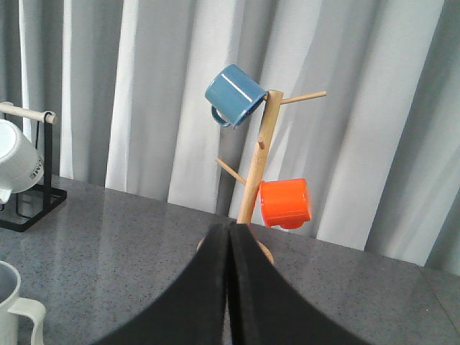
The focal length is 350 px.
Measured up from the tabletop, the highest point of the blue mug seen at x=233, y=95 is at two hundred ninety-eight millimetres.
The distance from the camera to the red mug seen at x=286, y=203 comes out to five hundred twenty millimetres.
